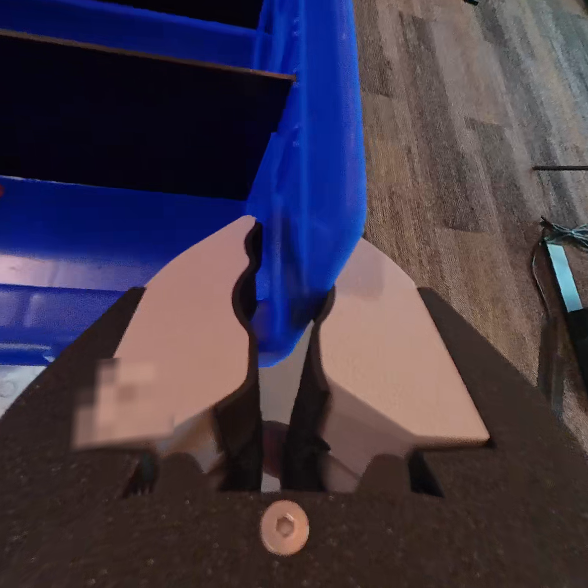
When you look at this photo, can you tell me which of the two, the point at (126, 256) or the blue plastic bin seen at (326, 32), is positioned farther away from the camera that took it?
Looks like the point at (126, 256).

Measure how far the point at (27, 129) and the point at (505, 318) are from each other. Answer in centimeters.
My estimate is 134.8 cm.

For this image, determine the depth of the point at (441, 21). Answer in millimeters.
Somewhere near 1649 mm.

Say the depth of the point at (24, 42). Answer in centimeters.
10.9 cm, roughly.

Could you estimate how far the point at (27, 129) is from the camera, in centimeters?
14.4 cm.

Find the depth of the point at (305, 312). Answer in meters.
Depth: 0.106 m.

